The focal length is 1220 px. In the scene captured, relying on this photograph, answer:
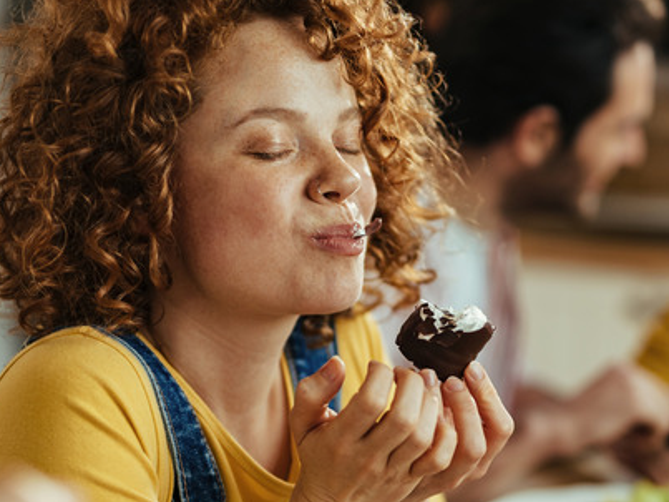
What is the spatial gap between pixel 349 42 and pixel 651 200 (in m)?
3.25

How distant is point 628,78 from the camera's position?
225 cm

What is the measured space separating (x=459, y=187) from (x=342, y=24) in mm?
934

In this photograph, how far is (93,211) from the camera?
3.68 feet

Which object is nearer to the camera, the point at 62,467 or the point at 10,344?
the point at 62,467

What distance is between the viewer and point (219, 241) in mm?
1072

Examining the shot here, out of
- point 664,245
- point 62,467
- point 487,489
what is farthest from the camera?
point 664,245

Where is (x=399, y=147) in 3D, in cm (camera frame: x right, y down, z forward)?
(7, -11, 125)

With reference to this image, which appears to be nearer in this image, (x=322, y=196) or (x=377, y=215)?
(x=322, y=196)

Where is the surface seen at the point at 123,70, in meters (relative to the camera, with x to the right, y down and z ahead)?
(-0.19, -0.16, 1.10)

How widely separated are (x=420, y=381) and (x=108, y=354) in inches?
10.8

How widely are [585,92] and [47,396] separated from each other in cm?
145

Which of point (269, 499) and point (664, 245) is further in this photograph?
point (664, 245)

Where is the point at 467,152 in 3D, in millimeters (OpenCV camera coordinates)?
(244, -181, 2238)

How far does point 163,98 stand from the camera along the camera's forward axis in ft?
3.54

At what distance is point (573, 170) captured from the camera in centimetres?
228

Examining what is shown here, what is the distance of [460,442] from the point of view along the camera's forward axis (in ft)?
3.46

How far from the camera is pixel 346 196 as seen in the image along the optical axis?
3.53 ft

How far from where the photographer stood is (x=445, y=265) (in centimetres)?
206

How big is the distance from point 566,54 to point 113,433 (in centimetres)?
139

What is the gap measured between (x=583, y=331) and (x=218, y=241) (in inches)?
129

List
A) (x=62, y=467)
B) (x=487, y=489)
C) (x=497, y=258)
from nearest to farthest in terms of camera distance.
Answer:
1. (x=62, y=467)
2. (x=487, y=489)
3. (x=497, y=258)

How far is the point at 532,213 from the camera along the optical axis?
235 centimetres
